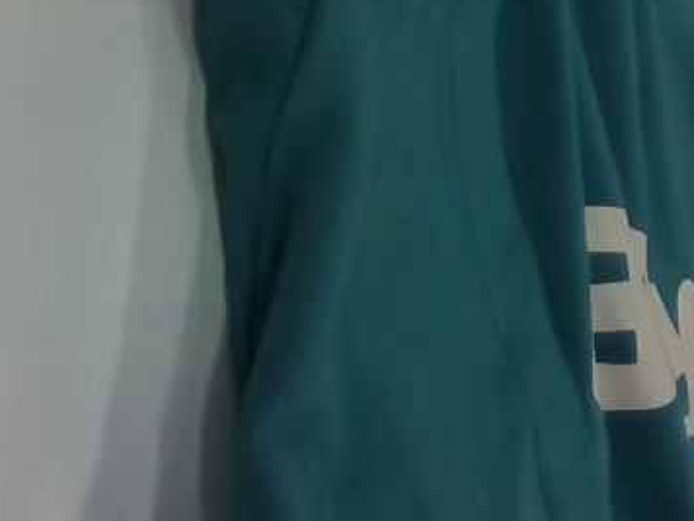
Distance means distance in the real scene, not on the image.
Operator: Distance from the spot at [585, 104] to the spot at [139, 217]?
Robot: 15.9 centimetres
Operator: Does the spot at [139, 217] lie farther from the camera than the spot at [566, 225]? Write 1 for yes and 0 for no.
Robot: 0
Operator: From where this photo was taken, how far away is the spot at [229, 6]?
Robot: 19.5 centimetres
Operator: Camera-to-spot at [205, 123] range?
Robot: 19.9 centimetres
